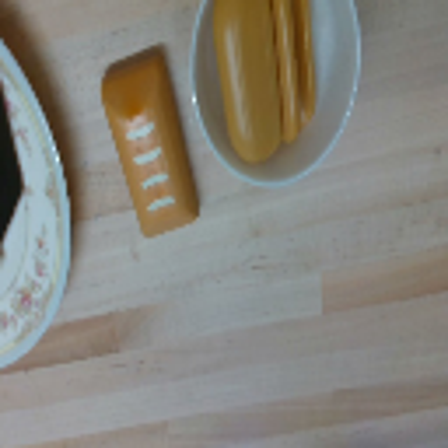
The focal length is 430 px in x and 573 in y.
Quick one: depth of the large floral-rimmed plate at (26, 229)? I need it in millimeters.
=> roughly 346 mm
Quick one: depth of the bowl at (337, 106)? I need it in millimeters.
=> roughly 306 mm
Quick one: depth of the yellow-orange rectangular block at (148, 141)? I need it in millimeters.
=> roughly 315 mm
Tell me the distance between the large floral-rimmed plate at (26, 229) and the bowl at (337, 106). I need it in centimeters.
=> roughly 24.9 cm
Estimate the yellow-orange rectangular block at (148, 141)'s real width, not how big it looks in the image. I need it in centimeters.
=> roughly 4.5 cm
